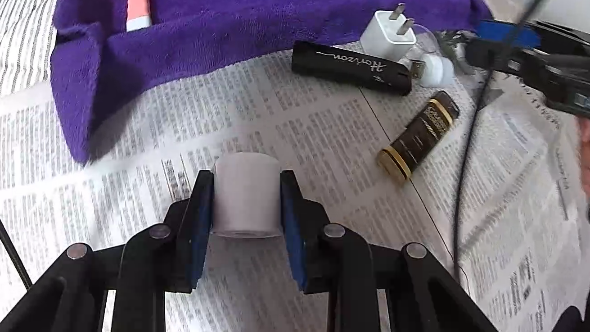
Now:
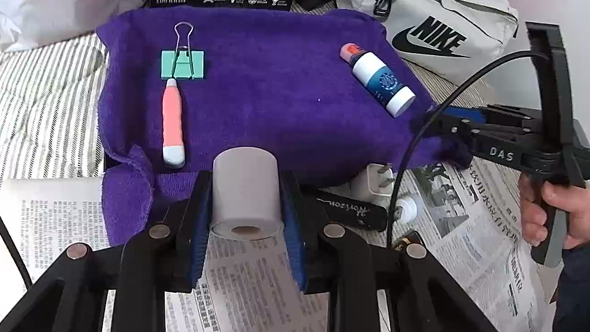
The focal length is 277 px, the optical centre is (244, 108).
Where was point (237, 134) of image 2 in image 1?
[213, 3]
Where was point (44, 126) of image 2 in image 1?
[13, 48]
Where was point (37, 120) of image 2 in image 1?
[7, 45]
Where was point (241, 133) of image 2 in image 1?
[218, 2]
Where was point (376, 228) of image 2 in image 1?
[398, 89]
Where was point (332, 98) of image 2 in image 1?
out of view
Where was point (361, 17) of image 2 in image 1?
out of view
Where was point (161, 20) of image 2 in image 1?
out of view
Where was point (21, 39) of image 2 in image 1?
out of view
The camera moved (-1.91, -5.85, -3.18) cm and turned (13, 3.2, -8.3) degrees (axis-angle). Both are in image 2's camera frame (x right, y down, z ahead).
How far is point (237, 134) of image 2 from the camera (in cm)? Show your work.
In image 1: (213, 3)
Lens distortion: too large to triangulate
Depth ~ 23.2 cm
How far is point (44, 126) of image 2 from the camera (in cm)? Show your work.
In image 1: (13, 48)
Lens distortion: too large to triangulate
Depth ~ 20.4 cm
